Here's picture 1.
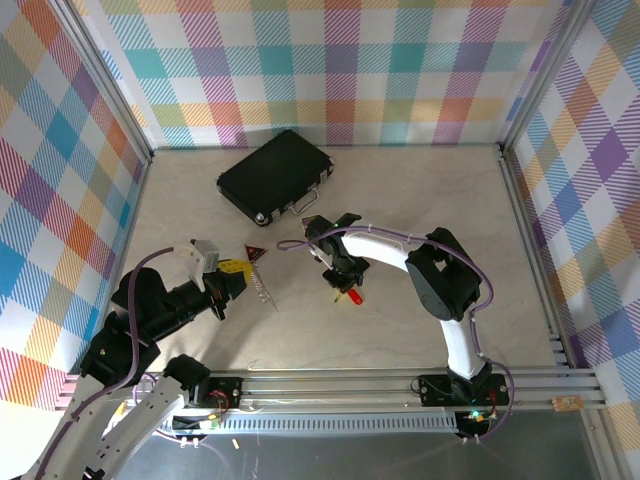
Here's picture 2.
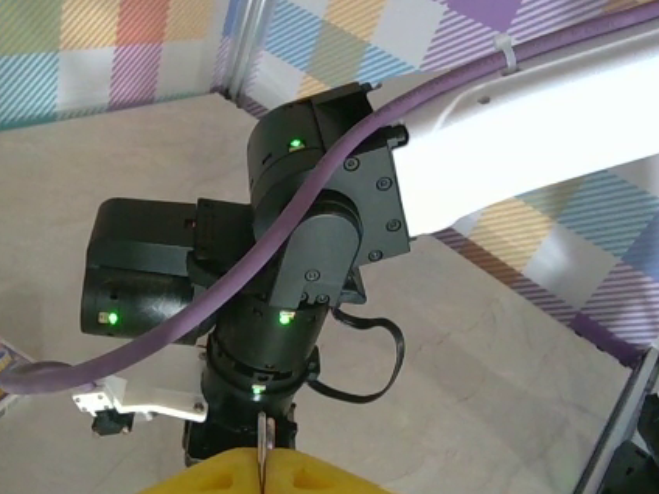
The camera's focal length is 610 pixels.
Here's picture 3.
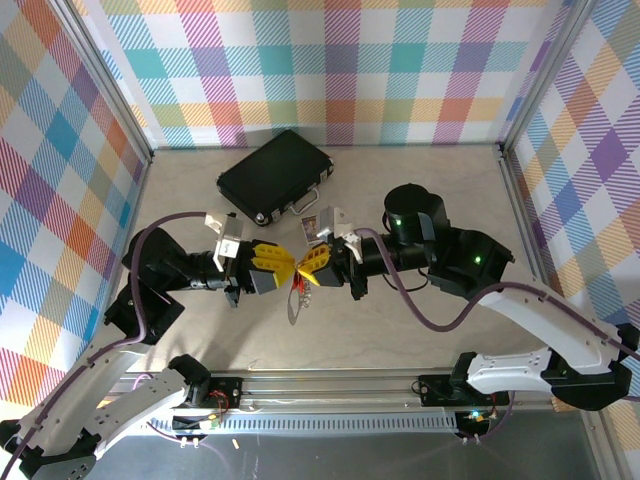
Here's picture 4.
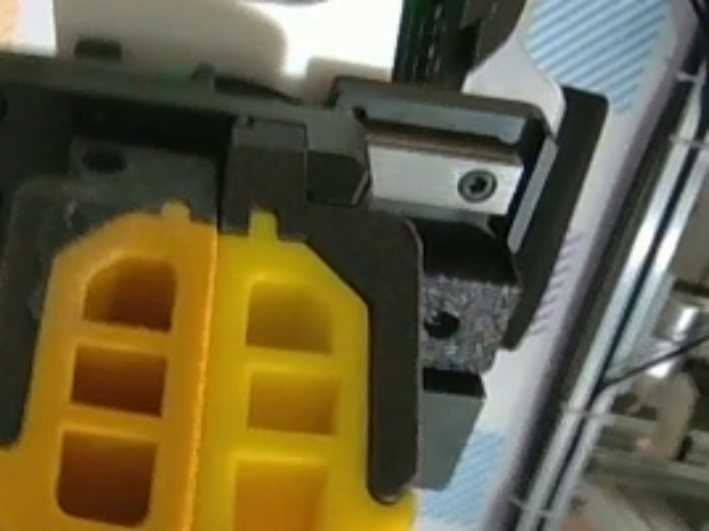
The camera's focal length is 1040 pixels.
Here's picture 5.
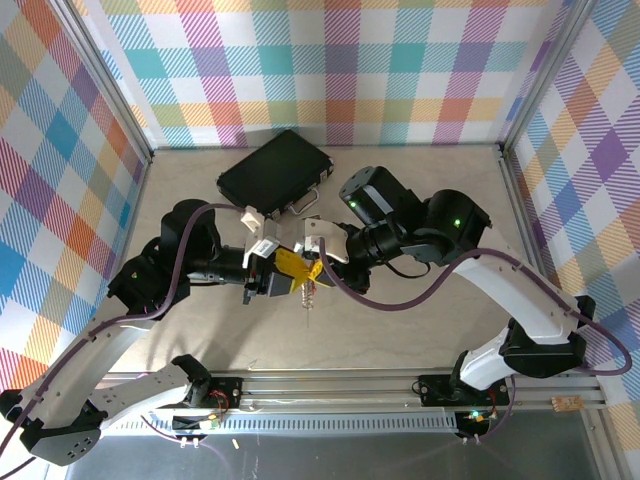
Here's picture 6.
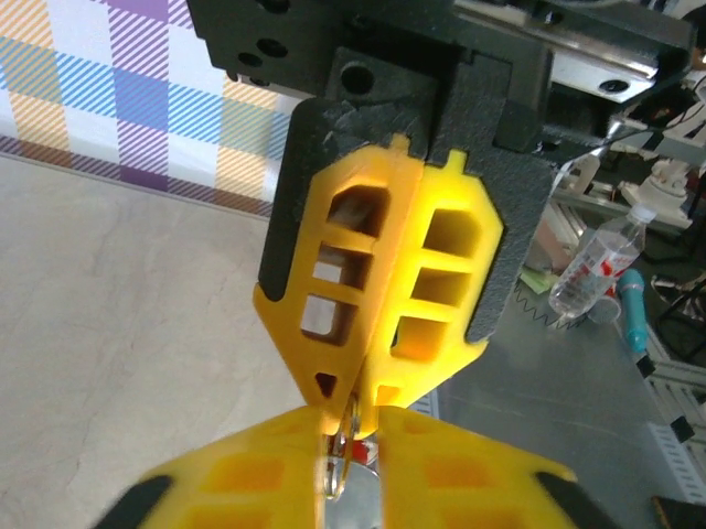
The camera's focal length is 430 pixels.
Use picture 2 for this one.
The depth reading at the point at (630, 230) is 781 millimetres.
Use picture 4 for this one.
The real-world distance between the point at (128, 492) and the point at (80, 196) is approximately 37 millimetres.
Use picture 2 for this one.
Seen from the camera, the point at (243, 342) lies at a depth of 310 millimetres.
